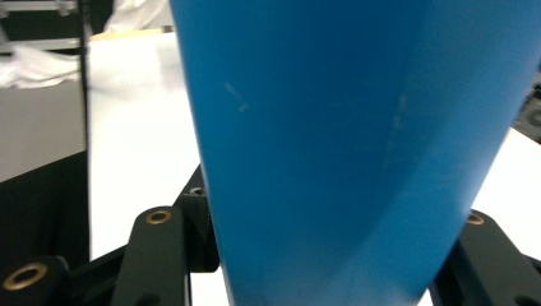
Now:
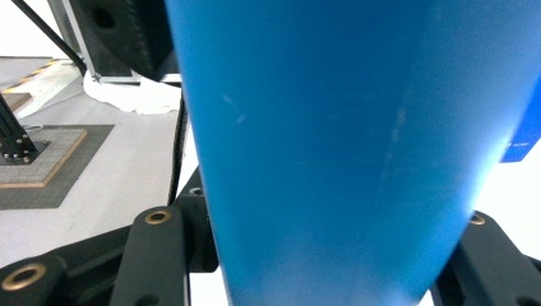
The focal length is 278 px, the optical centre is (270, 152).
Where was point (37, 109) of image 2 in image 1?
out of view
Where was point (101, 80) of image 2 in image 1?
out of view
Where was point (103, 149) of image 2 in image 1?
out of view
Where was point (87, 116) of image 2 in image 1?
out of view
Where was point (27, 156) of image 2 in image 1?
out of view
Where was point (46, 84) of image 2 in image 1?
out of view
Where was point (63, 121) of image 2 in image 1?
out of view
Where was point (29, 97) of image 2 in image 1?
out of view
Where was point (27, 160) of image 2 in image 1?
out of view
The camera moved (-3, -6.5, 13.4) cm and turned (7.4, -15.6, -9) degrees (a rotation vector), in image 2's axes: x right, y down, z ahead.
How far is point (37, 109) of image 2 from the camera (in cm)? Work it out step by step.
In image 1: out of view, so can't triangulate
Depth ≈ 171.1 cm
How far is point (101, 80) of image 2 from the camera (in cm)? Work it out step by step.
In image 1: out of view, so can't triangulate
Depth ≈ 180.3 cm
